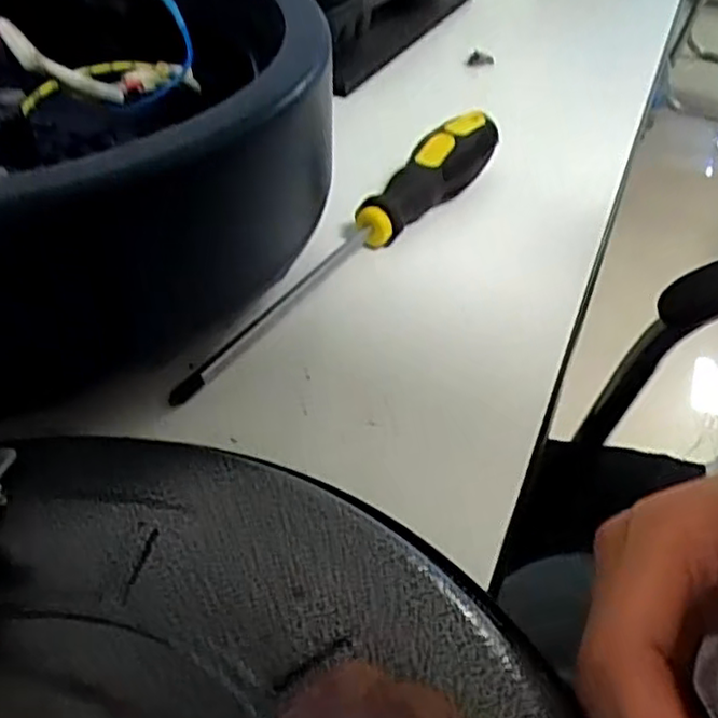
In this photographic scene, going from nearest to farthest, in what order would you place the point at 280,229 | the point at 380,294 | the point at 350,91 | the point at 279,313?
the point at 280,229 → the point at 279,313 → the point at 380,294 → the point at 350,91

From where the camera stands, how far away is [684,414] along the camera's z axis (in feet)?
2.020

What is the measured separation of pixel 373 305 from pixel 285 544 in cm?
16.7

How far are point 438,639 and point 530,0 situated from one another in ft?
2.820

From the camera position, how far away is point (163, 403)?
0.829 feet

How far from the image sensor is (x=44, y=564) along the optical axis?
0.568 ft

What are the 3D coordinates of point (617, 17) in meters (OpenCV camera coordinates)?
(0.374, -0.495, 1.093)

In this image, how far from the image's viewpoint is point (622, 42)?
3.758 feet

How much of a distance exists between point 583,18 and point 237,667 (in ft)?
3.464

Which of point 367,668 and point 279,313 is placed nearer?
point 367,668

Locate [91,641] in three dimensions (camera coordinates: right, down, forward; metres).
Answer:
(-0.057, 0.060, 0.160)

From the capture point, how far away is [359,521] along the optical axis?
0.192 m

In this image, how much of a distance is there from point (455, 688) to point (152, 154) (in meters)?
0.151

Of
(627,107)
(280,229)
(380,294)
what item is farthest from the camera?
(627,107)

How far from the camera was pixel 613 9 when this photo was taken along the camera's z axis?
3.510 feet

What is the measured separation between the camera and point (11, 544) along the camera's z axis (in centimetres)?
17.5

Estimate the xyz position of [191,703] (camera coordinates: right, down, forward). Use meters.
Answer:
(-0.033, 0.069, 0.151)

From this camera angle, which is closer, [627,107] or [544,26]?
[544,26]

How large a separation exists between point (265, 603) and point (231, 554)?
15mm

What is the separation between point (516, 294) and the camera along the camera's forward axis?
1.360ft

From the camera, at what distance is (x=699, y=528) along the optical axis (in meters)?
0.186

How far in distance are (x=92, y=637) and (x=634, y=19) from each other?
4.021 ft
